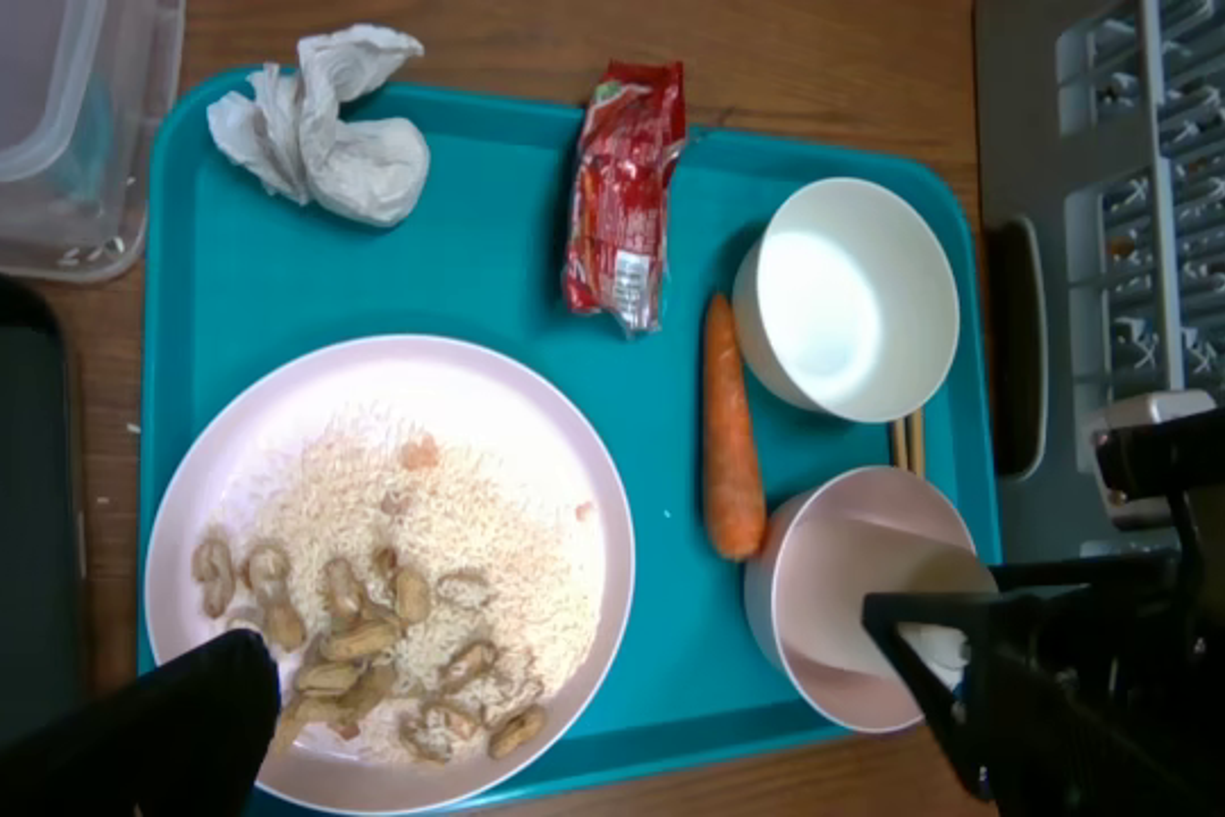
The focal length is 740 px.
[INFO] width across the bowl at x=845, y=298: 11.4 cm
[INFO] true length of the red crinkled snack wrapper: 11.6 cm
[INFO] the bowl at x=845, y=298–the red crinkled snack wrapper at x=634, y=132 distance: 14.1 cm
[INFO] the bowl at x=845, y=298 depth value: 39.3 cm
